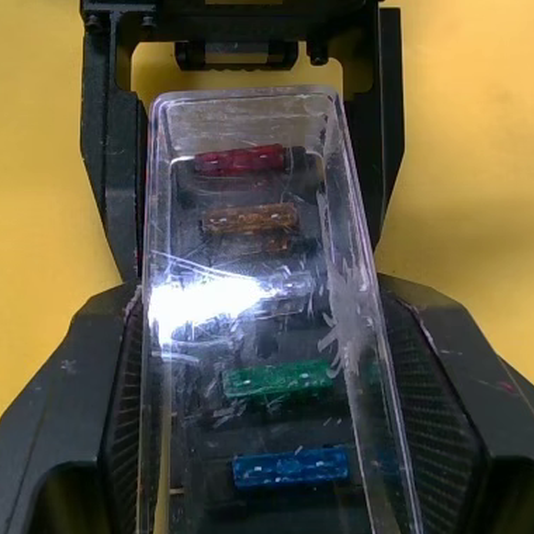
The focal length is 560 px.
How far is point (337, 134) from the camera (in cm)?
11.0
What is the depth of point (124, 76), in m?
0.138
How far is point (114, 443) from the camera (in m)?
0.062
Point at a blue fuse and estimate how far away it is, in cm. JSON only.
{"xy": [314, 465], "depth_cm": 8.2}
